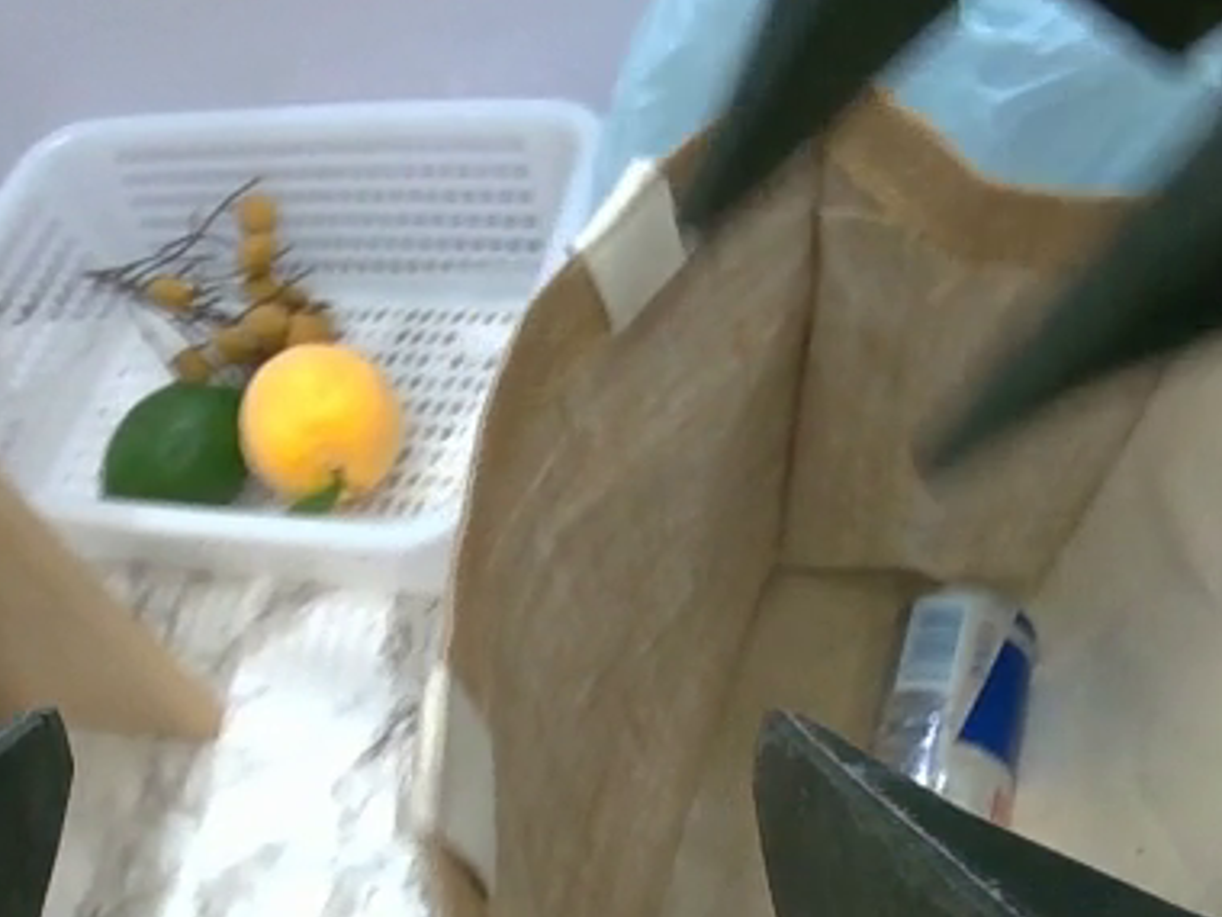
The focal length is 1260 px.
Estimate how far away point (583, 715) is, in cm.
41.1
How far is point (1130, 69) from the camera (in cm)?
42.4
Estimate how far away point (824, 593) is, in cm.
53.2
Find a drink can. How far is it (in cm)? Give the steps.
Position in the image: (953, 715)
Edge pixels: (893, 692), (1023, 711)
Size in the image = sqrt((1023 - 893)^2 + (711 - 692)^2) = 131 px
True size: about 4.6 cm
Depth = focal length * true size / size in the image = 1260 * 4.6 / 131 = 44.2 cm
